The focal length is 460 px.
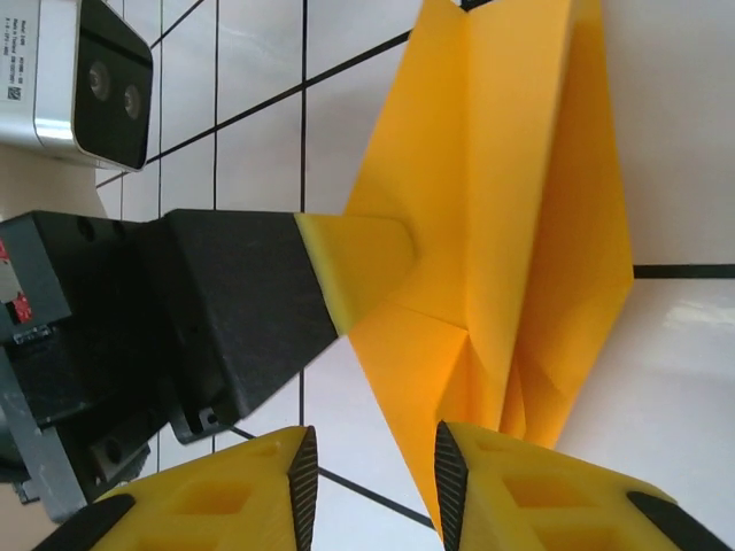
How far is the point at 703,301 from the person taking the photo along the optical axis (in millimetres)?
118

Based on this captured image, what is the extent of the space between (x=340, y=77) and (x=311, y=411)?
16.8 cm

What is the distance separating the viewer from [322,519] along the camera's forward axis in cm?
22.8

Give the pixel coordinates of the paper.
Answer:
(505, 230)

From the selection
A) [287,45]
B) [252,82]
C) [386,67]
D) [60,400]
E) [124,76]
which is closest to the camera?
[60,400]

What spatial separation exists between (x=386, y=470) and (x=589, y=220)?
132 mm

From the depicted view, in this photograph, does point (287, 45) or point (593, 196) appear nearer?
point (593, 196)

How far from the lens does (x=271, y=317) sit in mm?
120

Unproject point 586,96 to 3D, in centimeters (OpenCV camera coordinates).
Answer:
(6.6, -5.5, 13.6)

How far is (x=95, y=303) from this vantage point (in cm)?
10.6

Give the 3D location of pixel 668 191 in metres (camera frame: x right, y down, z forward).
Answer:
(0.083, -0.025, 0.124)

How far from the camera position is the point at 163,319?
0.126 metres

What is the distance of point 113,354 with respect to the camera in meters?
0.110

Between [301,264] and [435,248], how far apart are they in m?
0.054

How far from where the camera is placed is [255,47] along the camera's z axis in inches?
10.81

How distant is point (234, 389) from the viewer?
4.79 inches

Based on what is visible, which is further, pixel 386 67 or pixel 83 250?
pixel 386 67

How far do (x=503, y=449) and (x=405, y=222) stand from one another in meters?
0.089
